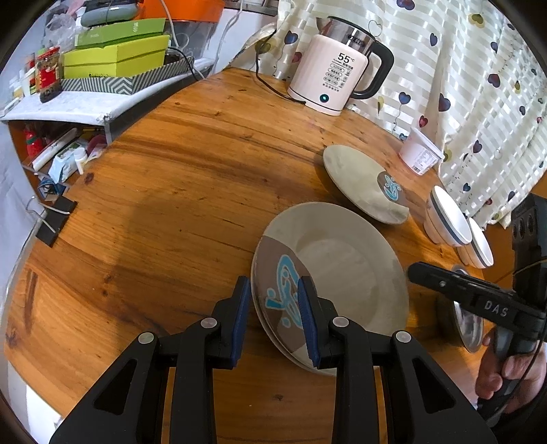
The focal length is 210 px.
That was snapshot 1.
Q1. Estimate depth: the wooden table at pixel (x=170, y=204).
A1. ~16.7cm

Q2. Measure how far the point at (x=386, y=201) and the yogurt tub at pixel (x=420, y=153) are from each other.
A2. ~26.7cm

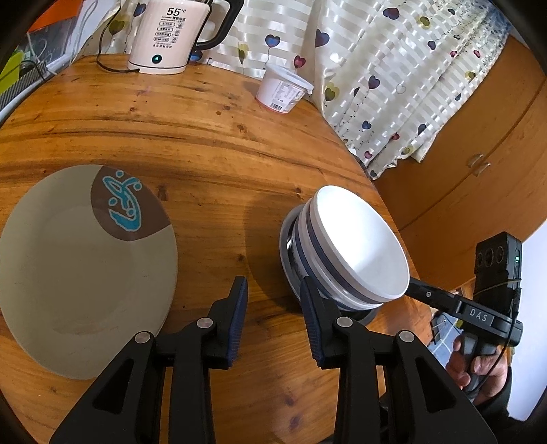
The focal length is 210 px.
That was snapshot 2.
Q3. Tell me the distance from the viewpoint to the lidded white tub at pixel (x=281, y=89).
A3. ~36.1cm

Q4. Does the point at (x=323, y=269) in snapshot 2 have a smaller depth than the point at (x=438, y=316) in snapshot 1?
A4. yes

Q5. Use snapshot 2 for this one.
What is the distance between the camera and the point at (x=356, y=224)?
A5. ~17.2cm

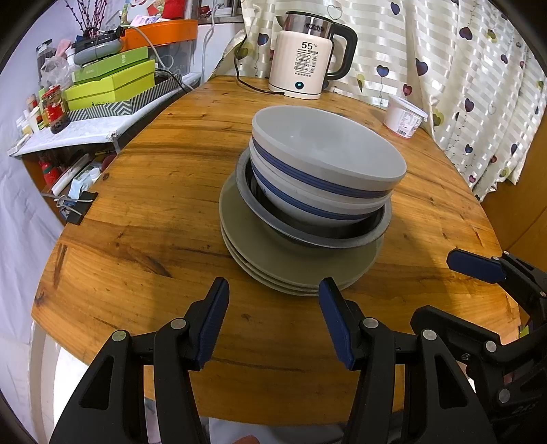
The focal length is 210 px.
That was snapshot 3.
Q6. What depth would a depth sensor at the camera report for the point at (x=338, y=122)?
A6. ~16.2cm

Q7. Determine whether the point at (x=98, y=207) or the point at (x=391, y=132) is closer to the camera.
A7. the point at (x=98, y=207)

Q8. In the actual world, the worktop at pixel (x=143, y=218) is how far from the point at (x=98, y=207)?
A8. ~7.4cm

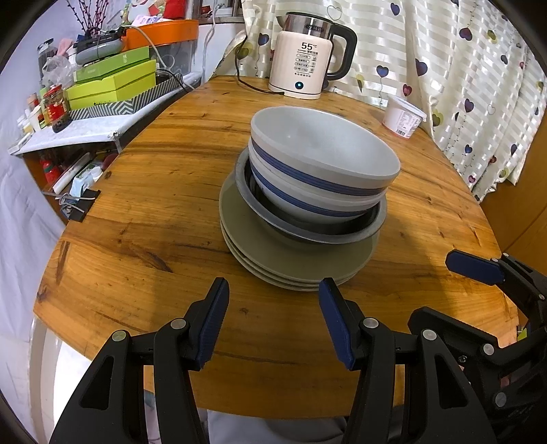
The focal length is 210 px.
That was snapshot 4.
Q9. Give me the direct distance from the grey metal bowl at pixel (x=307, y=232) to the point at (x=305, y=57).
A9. ~47.2cm

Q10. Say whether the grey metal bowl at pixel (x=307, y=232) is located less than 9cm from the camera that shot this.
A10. no

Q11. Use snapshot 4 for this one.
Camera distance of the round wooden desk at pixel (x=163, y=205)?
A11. ~20.3cm

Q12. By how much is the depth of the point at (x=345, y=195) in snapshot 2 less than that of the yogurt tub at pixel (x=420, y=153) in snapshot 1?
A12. 20.8cm

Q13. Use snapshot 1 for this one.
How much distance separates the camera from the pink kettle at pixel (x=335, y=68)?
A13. ~33.1cm

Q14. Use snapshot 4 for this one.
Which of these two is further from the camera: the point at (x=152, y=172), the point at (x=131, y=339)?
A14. the point at (x=152, y=172)

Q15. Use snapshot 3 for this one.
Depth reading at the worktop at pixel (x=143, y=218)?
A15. ~18.6cm

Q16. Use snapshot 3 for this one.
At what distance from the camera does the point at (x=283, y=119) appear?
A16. ~14.8cm

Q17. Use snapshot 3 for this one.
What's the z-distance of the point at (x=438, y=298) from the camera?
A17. ~17.4cm

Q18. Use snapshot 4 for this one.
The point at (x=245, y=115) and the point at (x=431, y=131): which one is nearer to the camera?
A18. the point at (x=245, y=115)

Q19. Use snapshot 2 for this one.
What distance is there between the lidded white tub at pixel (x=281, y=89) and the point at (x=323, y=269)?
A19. ~38.9cm

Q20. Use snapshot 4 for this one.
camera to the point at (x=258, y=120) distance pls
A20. ~13.2cm

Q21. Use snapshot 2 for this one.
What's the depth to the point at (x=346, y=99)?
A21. ~63.1cm

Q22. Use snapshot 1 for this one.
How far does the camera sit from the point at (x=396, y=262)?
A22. ~17.0cm

